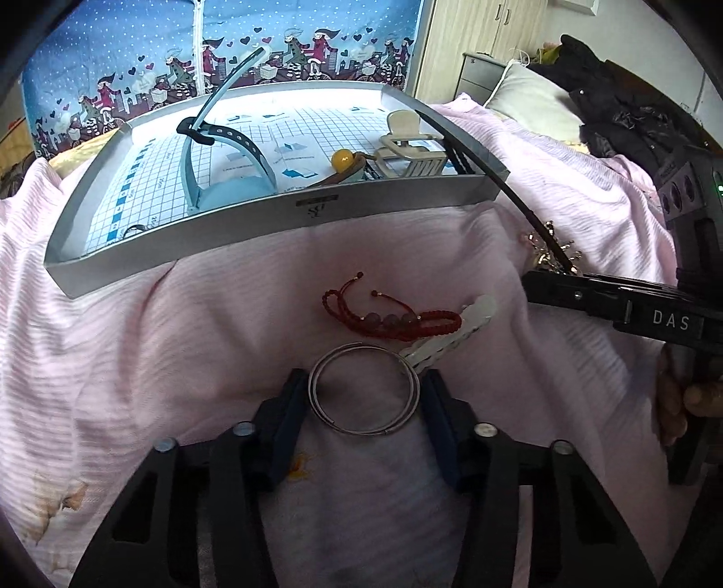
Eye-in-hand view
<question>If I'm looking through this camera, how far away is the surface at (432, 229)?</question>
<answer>16.9 cm</answer>
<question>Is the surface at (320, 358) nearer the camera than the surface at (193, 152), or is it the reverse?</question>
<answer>The surface at (320, 358)</answer>
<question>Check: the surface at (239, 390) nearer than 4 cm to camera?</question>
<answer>No</answer>
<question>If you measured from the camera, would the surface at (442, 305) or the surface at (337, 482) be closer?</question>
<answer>The surface at (337, 482)</answer>
